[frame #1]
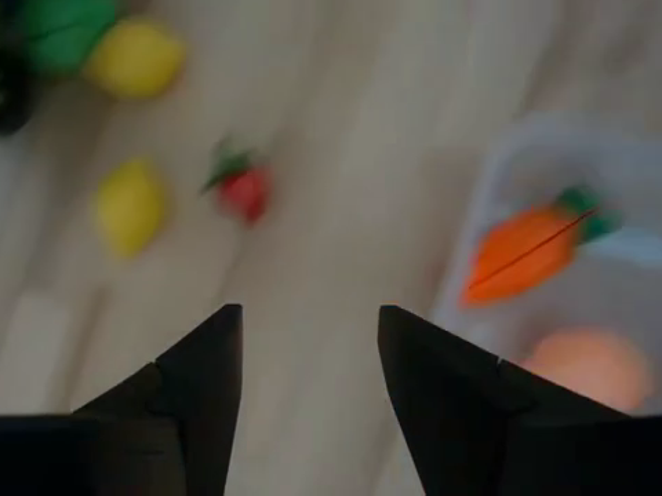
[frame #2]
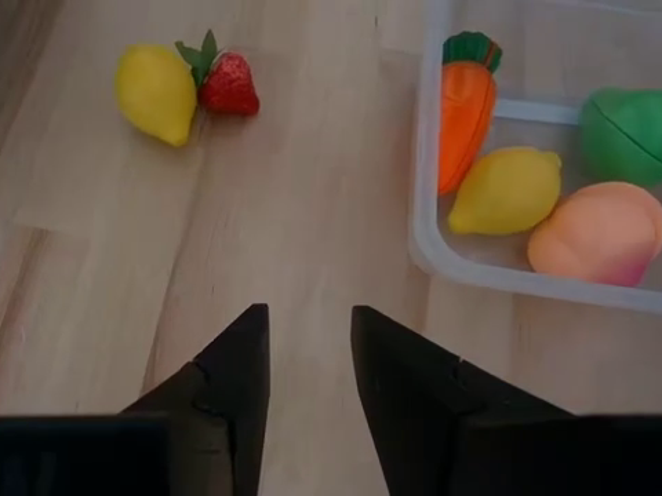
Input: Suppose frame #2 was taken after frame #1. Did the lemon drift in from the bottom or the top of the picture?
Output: the bottom
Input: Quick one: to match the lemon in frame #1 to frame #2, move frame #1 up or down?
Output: up
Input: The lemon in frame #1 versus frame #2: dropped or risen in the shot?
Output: dropped
